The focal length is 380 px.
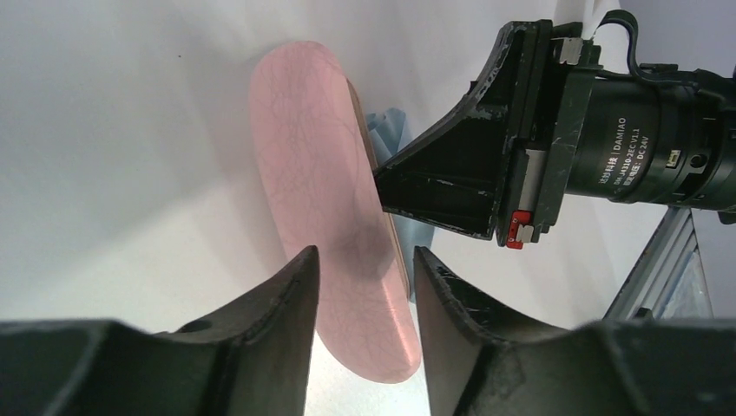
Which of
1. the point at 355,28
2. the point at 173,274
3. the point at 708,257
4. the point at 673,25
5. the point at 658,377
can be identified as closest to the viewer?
the point at 658,377

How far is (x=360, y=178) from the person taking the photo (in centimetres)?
14.5

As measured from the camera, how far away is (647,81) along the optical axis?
6.29 inches

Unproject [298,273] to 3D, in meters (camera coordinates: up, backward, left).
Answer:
(-0.018, -0.110, 0.021)

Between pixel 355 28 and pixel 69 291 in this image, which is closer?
pixel 69 291

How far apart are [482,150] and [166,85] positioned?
0.154m

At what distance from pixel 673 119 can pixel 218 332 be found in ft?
0.606

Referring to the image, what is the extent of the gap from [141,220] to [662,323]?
0.630ft

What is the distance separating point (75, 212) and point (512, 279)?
30.9 cm

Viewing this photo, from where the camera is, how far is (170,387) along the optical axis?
0.138 ft

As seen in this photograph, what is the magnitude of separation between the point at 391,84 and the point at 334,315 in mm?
158

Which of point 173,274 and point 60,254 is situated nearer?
point 60,254

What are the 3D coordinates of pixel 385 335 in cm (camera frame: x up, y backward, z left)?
(-5.5, -16.6, -0.6)

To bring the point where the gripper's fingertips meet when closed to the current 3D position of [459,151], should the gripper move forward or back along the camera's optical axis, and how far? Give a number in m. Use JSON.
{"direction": "forward", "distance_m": 0.034}

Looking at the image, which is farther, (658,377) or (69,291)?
(69,291)

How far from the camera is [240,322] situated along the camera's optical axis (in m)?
0.075

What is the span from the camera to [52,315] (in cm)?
15.4

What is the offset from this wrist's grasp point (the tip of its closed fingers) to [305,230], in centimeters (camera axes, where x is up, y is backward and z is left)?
(0.9, -1.3, 2.6)

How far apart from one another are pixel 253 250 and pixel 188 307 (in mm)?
41

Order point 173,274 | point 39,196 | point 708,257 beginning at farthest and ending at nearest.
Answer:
point 708,257
point 173,274
point 39,196

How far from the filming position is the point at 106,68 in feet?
0.539

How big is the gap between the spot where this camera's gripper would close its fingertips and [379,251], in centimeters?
0.6

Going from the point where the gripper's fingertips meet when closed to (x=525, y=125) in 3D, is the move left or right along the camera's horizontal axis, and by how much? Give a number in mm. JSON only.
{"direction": "right", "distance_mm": 69}

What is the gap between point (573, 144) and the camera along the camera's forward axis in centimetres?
15.2

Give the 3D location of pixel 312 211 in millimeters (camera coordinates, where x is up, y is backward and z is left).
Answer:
(0, -157, 24)

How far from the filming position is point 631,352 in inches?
1.25

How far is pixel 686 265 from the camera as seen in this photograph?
1.880 ft
